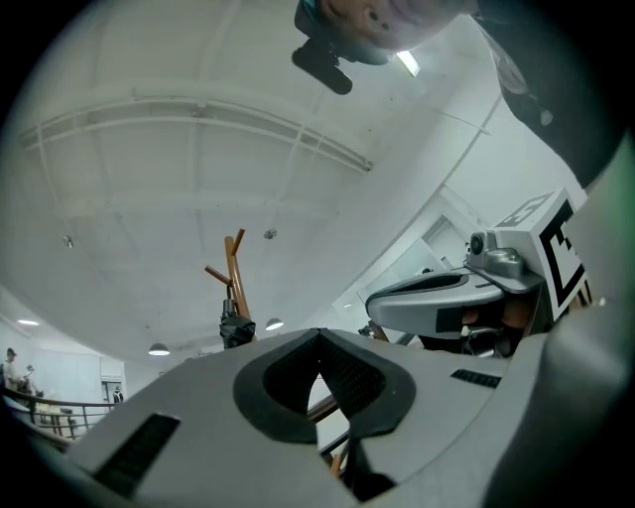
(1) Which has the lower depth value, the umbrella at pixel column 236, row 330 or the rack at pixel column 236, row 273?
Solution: The nearer one is the umbrella.
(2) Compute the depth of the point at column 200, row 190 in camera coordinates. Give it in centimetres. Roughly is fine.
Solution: It's 178 centimetres away.
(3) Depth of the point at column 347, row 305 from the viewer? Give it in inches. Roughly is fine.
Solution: Around 179 inches.
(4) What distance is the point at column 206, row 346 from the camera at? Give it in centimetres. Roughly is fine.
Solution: Roughly 443 centimetres.
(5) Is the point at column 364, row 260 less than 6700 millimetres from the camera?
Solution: yes
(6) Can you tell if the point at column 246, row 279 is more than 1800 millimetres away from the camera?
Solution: yes
